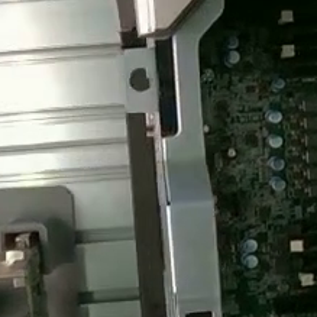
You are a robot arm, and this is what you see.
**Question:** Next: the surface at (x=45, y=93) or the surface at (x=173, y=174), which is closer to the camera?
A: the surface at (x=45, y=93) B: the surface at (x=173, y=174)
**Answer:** B

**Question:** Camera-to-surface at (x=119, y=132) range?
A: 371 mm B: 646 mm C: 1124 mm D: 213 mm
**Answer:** A

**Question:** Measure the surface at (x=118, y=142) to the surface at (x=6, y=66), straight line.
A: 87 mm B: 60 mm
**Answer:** A

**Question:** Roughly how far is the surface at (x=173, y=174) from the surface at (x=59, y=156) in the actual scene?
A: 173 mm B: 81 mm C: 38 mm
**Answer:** A

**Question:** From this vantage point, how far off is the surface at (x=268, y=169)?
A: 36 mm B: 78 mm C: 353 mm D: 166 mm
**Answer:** C

